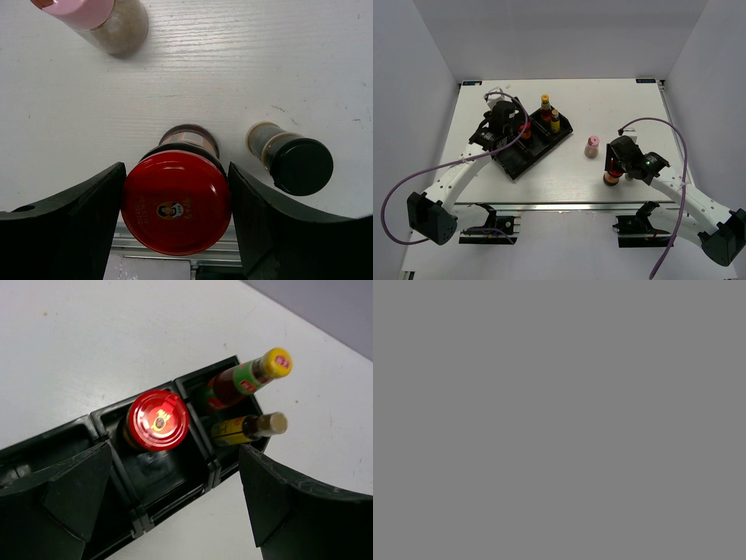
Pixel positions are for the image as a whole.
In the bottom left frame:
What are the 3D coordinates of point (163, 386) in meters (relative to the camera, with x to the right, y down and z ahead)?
(-0.025, -0.049, 0.315)

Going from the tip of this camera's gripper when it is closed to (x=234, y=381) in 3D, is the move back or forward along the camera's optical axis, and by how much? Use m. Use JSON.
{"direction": "forward", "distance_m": 0.145}

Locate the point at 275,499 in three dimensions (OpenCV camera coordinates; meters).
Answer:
(0.037, 0.030, 0.089)

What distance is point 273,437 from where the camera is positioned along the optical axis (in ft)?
1.539

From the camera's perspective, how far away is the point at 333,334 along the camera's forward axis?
1.909 ft

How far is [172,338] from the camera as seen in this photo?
1.377 ft

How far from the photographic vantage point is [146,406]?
241mm

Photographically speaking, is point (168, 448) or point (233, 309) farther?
point (233, 309)

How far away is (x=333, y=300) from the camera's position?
49.7 centimetres

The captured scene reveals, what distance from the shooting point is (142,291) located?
0.411 meters

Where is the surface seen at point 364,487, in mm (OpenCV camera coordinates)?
(441, 157, 545)

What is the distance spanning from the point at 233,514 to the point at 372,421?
1.569 feet

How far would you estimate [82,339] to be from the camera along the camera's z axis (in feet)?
1.188

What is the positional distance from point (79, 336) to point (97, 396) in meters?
0.101

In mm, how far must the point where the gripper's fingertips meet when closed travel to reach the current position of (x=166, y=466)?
234

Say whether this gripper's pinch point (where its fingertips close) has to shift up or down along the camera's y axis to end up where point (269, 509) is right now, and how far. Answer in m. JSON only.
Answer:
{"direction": "down", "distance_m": 0.020}

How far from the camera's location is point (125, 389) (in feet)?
1.230

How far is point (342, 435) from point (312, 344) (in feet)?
0.756

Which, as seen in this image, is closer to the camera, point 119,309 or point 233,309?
point 119,309

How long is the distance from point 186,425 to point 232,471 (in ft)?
0.522

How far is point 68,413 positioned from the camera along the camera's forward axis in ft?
1.112

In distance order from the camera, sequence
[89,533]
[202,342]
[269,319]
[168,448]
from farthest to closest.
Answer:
1. [269,319]
2. [202,342]
3. [168,448]
4. [89,533]

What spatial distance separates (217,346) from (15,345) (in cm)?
33.7

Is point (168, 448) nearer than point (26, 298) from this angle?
Yes

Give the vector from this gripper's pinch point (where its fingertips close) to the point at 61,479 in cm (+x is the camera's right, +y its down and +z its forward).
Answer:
(-4.2, 0.6, -6.1)

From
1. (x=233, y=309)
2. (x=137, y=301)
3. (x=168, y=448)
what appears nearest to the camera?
(x=168, y=448)

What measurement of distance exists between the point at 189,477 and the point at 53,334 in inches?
12.20
